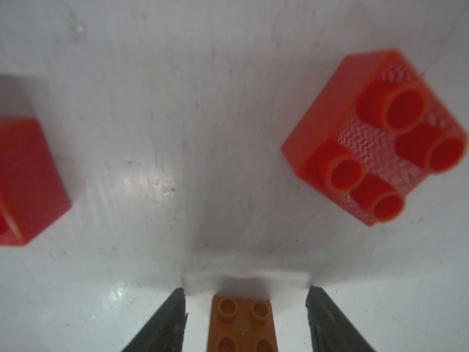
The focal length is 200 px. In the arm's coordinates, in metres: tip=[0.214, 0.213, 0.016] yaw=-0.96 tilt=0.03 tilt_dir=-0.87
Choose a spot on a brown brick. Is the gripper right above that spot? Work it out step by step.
Brown brick: at (242, 323)
Spot straight below the gripper: (240, 285)
Error right in the picture ≈ -0.001 m
Error up in the picture ≈ -0.008 m
Picture right, in the arm's axes = (cos(yaw), sin(yaw)) = (cos(-0.96), sin(-0.96)) = (0.574, -0.819)
Picture up, in the arm's axes = (-sin(yaw), cos(yaw)) = (0.819, 0.574)
Move = error right × picture right + error up × picture up = -0.001 × (0.574, -0.819) + (-0.008) × (0.819, 0.574) = (-0.007, -0.004) m
Target = tip + move = (0.214, 0.213) + (-0.007, -0.004) = (0.207, 0.209) m
Distance to move = √((-0.007)² + (-0.004)²) = 0.008 m
Lined up (within 0.02 m)? 0.008 < 0.02, so yes
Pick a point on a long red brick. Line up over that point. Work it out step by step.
Long red brick: at (1, 183)
Spot straight below the gripper: (240, 285)
Error right in the picture ≈ -0.068 m
Error up in the picture ≈ 0.063 m
Picture right, in the arm's axes = (cos(yaw), sin(yaw)) = (cos(-0.96), sin(-0.96)) = (0.574, -0.819)
Picture up, in the arm's axes = (-sin(yaw), cos(yaw)) = (0.819, 0.574)
Move = error right × picture right + error up × picture up = -0.068 × (0.574, -0.819) + 0.063 × (0.819, 0.574) = (0.013, 0.092) m
Target = tip + move = (0.214, 0.213) + (0.013, 0.092) = (0.227, 0.305) m
Distance to move = √(0.013² + 0.092²) = 0.093 m
Lined up to begin with (within 0.02 m)? 0.093 ≥ 0.02, so no
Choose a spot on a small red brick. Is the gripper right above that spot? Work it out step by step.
Small red brick: at (376, 137)
Spot straight below the gripper: (240, 285)
Error right in the picture ≈ 0.031 m
Error up in the picture ≈ 0.074 m
Picture right, in the arm's axes = (cos(yaw), sin(yaw)) = (cos(-0.96), sin(-0.96)) = (0.574, -0.819)
Picture up, in the arm's axes = (-sin(yaw), cos(yaw)) = (0.819, 0.574)
Move = error right × picture right + error up × picture up = 0.031 × (0.574, -0.819) + 0.074 × (0.819, 0.574) = (0.078, 0.017) m
Target = tip + move = (0.214, 0.213) + (0.078, 0.017) = (0.292, 0.230) m
Distance to move = √(0.078² + 0.017²) = 0.080 m
Lined up (within 0.02 m)? 0.080 ≥ 0.02, so no
